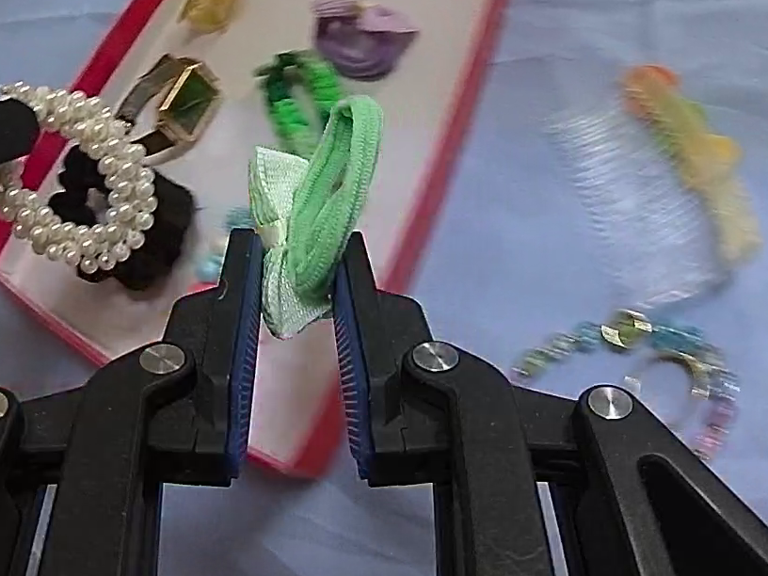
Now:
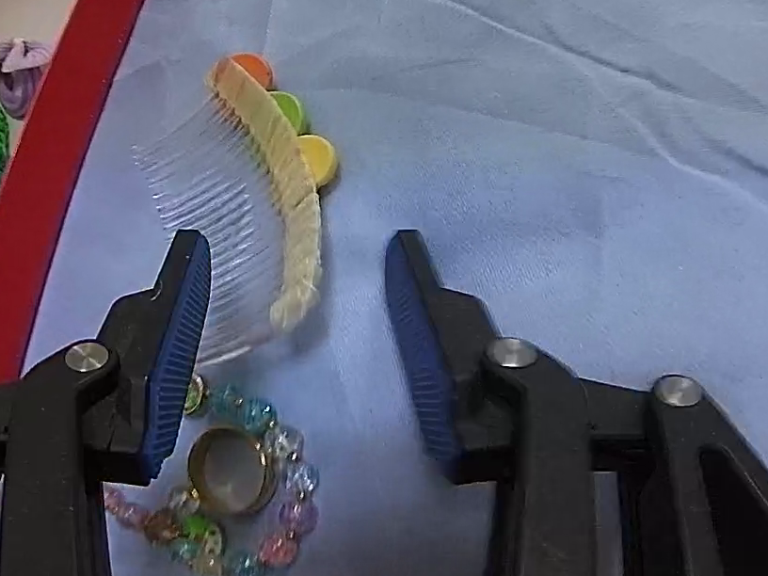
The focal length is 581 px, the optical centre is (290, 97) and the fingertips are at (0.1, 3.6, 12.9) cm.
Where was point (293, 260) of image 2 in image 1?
[730, 220]
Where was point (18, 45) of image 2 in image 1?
[370, 8]
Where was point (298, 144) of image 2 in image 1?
[711, 140]
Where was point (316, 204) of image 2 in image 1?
[736, 183]
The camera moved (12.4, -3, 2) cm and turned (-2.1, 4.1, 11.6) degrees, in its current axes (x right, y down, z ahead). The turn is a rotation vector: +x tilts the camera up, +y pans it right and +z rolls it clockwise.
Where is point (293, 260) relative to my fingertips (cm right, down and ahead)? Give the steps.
Same point in image 1: (730, 220)
Lens distortion: too large to triangulate
Depth by eye ≈ 12.9 cm
Right of the camera = (x - centre x) * depth / focal length = (293 - 290) * 12.9 / 581 = 0.1 cm
Down from the camera = (y - centre y) * depth / focal length = (260 - 97) * 12.9 / 581 = 3.6 cm
From the fingertips = (right, down, depth) - fingertips = (0.1, 3.6, 12.9) - (0.1, 3.6, 12.9) = (0.0, 0.0, 0.0) cm
Between the fingers? yes
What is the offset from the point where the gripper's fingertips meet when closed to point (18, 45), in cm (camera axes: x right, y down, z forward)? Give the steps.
Same point in image 1: (370, 8)
Lens distortion: too large to triangulate
Depth by eye ≈ 22.9 cm
Right of the camera ≈ -11.7 cm
Down from the camera ≈ -2.2 cm
From the fingertips = (right, down, depth) - fingertips = (-11.7, -2.2, 22.9) - (0.1, 3.6, 12.9) = (-11.8, -5.8, 10.0) cm
Between the fingers? no
